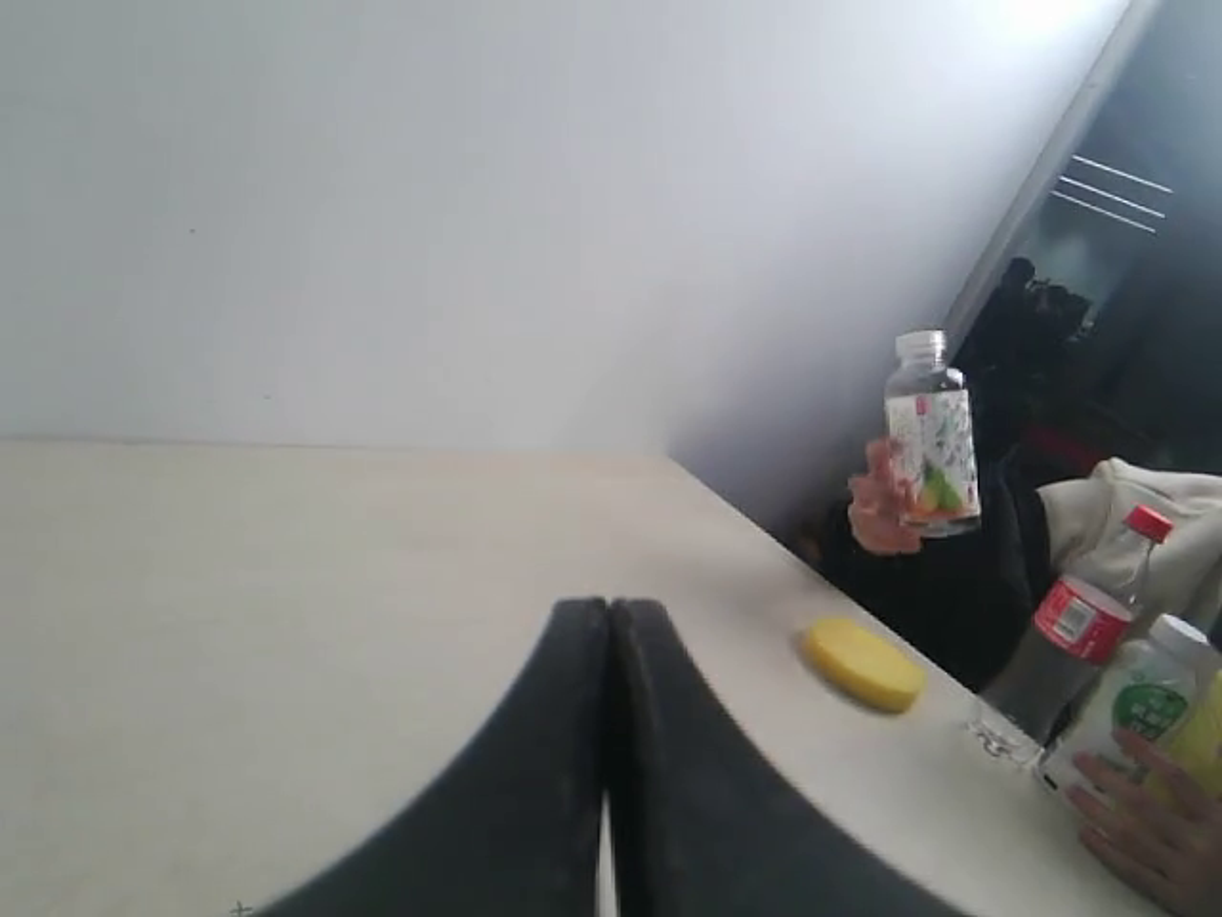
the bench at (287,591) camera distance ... 61 cm.
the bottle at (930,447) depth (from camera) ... 75 cm.
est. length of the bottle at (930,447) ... 17 cm.
